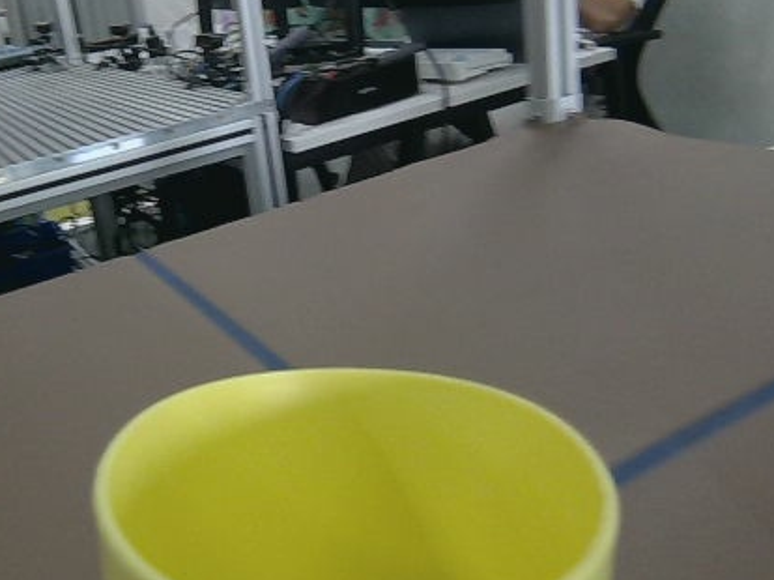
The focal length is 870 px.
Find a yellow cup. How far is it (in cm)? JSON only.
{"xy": [290, 507], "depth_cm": 15.9}
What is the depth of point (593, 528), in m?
0.125
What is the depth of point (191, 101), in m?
1.408
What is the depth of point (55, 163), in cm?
117.4
